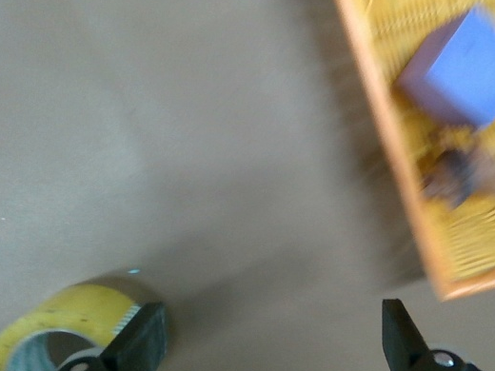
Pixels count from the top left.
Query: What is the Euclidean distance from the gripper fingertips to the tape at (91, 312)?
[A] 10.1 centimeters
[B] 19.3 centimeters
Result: B
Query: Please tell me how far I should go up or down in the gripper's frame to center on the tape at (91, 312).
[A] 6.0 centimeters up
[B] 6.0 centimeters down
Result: B
